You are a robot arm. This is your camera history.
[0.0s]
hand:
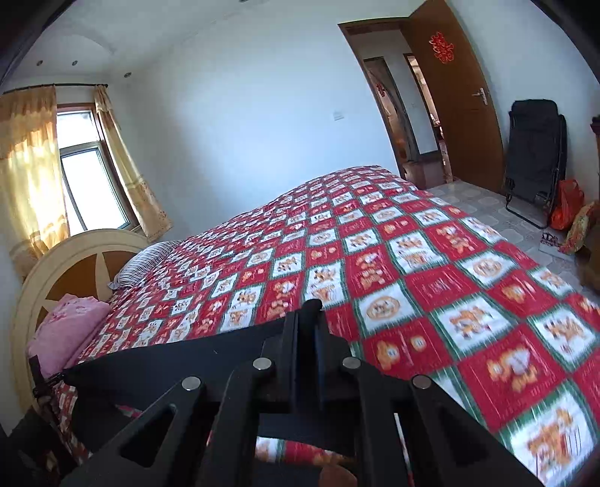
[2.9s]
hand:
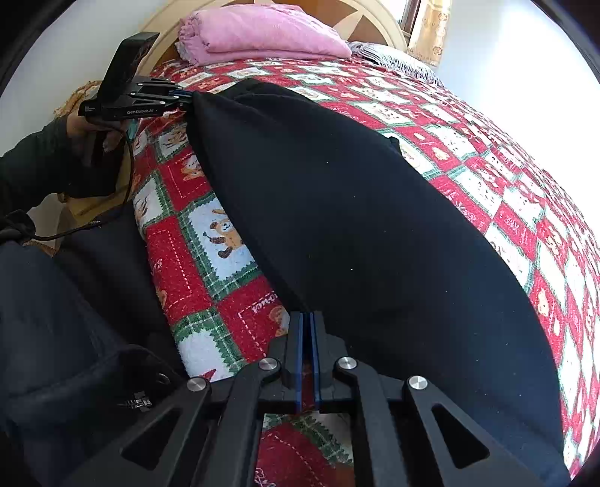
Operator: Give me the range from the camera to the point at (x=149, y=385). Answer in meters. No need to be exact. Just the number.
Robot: 0.1
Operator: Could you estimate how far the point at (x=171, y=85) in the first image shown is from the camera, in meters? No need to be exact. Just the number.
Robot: 1.7
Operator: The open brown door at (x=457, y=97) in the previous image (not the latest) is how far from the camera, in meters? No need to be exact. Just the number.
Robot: 1.5
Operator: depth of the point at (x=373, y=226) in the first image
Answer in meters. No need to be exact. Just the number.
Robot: 0.6
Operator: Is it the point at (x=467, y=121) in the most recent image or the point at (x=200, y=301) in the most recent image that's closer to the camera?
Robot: point at (x=200, y=301) in the most recent image
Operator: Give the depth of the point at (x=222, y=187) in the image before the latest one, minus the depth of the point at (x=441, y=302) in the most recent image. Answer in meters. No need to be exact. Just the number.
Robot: 2.2
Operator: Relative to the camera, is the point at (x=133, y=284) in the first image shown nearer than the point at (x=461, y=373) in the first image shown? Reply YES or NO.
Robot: NO
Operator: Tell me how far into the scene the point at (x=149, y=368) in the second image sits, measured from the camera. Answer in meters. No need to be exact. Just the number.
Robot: 0.1
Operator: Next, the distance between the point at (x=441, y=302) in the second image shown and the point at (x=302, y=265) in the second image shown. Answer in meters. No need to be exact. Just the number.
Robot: 0.1
